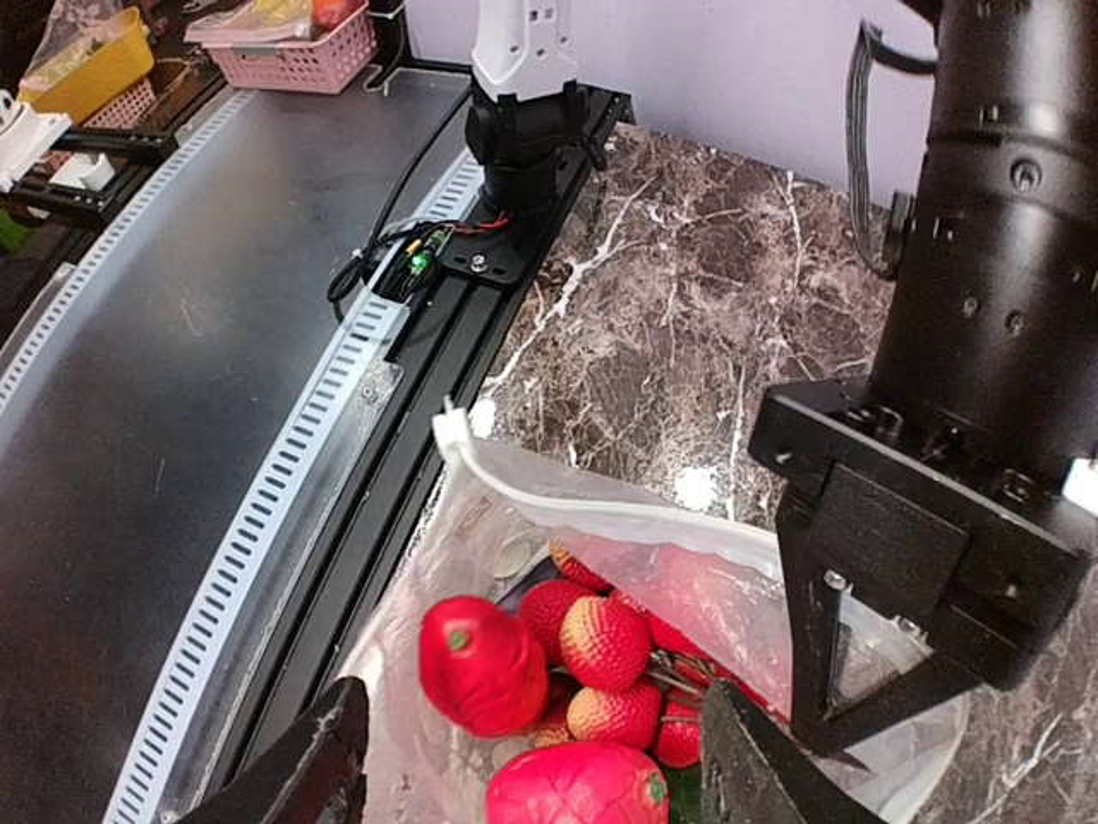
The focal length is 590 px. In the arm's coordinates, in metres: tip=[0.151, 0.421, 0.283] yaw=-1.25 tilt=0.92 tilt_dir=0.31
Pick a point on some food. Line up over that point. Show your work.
Food: pixel (482, 661)
Where the gripper would land: (535, 700)
Error right in the image ≈ -0.018 m
Error up in the image ≈ 0.015 m
Image right, in the arm's axes = (cos(yaw), sin(yaw)) = (cos(-1.25), sin(-1.25)) = (0.315, -0.949)
Image up, in the arm's axes = (-sin(yaw), cos(yaw)) = (0.949, 0.315)
Move = error right · image right + error up · image up = -0.018 · (0.315, -0.949) + 0.015 · (0.949, 0.315) = (0.009, 0.022) m
Target = tip + move = (0.151, 0.421) + (0.009, 0.022) = (0.160, 0.443) m
Distance to move = √(0.009² + 0.022²) = 0.024 m
Lined up to begin with (within 0.02 m)? 0.024 ≥ 0.02, so no
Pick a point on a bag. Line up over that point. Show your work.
Bag: pixel (707, 574)
Where the gripper would land: (535, 700)
Error right in the image ≈ 0.048 m
Error up in the image ≈ 0.035 m
Image right, in the arm's axes = (cos(yaw), sin(yaw)) = (cos(-1.25), sin(-1.25)) = (0.315, -0.949)
Image up, in the arm's axes = (-sin(yaw), cos(yaw)) = (0.949, 0.315)
Move = error right · image right + error up · image up = 0.048 · (0.315, -0.949) + 0.035 · (0.949, 0.315) = (0.048, -0.035) m
Target = tip + move = (0.151, 0.421) + (0.048, -0.035) = (0.199, 0.386) m
Distance to move = √(0.048² + (-0.035)²) = 0.059 m
Lined up to begin with (within 0.02 m)? 0.059 ≥ 0.02, so no
